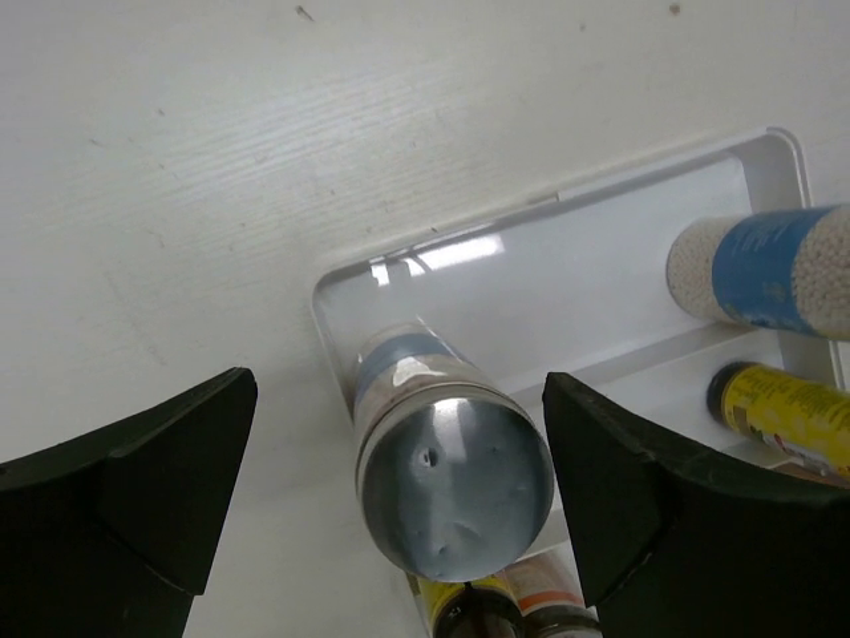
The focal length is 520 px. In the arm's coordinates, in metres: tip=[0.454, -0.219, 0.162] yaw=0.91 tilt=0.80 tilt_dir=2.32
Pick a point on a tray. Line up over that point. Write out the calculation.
Tray: at (535, 291)
Spot straight below the gripper: (366, 330)
Gap right in the image ≈ 0.097 m
Gap up in the image ≈ 0.021 m
Image right, in the arm's axes = (cos(yaw), sin(yaw)) = (cos(0.91), sin(0.91)) = (0.614, 0.790)
Image up, in the arm's axes = (-sin(yaw), cos(yaw)) = (-0.790, 0.614)
Move = gap right × image right + gap up × image up = 0.097 × (0.614, 0.790) + 0.021 × (-0.790, 0.614) = (0.043, 0.090) m
Target = tip + move = (0.454, -0.219) + (0.043, 0.090) = (0.497, -0.129) m
Length of the move = √(0.043² + 0.090²) = 0.100 m
Already lined up (within 0.02 m)? 0.100 ≥ 0.02, so no
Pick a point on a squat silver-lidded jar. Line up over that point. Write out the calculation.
Squat silver-lidded jar: at (456, 477)
Spot straight below the gripper: (366, 330)
Gap right in the image ≈ 0.015 m
Gap up in the image ≈ -0.024 m
Image right, in the arm's axes = (cos(yaw), sin(yaw)) = (cos(0.91), sin(0.91)) = (0.614, 0.790)
Image up, in the arm's axes = (-sin(yaw), cos(yaw)) = (-0.790, 0.614)
Move = gap right × image right + gap up × image up = 0.015 × (0.614, 0.790) + (-0.024) × (-0.790, 0.614) = (0.028, -0.003) m
Target = tip + move = (0.454, -0.219) + (0.028, -0.003) = (0.482, -0.222) m
Length of the move = √(0.028² + (-0.003)²) = 0.028 m
Already lined up (within 0.02 m)? 0.028 ≥ 0.02, so no
